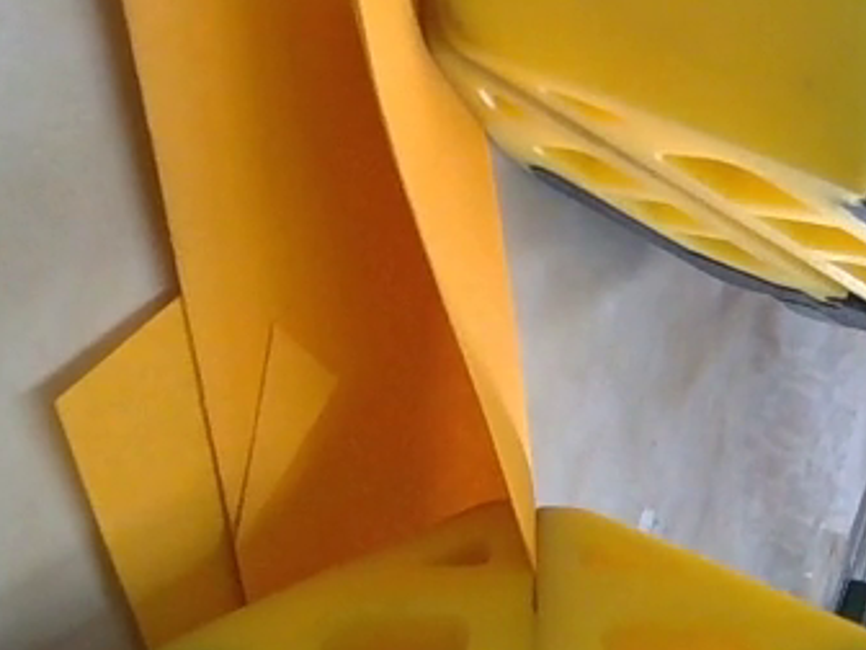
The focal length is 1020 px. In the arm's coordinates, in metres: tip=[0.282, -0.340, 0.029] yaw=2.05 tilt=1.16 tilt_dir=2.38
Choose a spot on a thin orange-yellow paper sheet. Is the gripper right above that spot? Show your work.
Thin orange-yellow paper sheet: pixel (356, 434)
Going straight down, the gripper lands at: (443, 534)
Gap right in the image ~ -0.010 m
Gap up in the image ~ 0.013 m
Image right, in the arm's axes = (cos(yaw), sin(yaw)) = (cos(2.05), sin(2.05)) = (-0.461, 0.887)
Image up, in the arm's axes = (-sin(yaw), cos(yaw)) = (-0.887, -0.461)
Move = gap right * image right + gap up * image up = -0.010 * (-0.461, 0.887) + 0.013 * (-0.887, -0.461) = (-0.007, -0.015) m
Target = tip + move = (0.282, -0.340) + (-0.007, -0.015) = (0.275, -0.355) m
Distance to move = sqrt((-0.007)**2 + (-0.015)**2) = 0.017 m
Lined up (within 0.02 m)? 0.017 < 0.02, so yes
